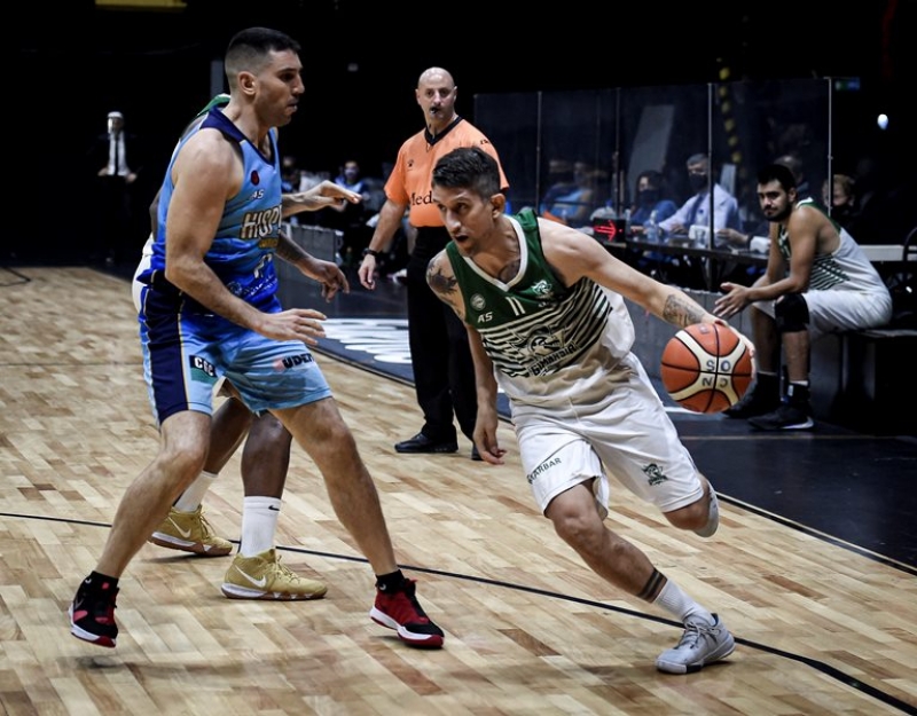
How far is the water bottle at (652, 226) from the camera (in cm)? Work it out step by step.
Edges: (655, 205), (658, 242)
Physical size ≈ 25.5 cm
Size in pixels = √((658 - 655)² + (242 - 205)²) = 37 px
Focal length ≈ 1610 px
Depth = focal length · physical size / size in pixels = 1610 · 25.5 / 37 = 1109.6 cm
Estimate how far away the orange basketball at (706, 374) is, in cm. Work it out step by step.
Edges: (660, 368), (754, 368)
Physical size ≈ 25.4 cm
Size in pixels = 754 - 660 = 94 px
Depth = focal length · physical size / size in pixels = 1610 · 25.4 / 94 = 435.0 cm
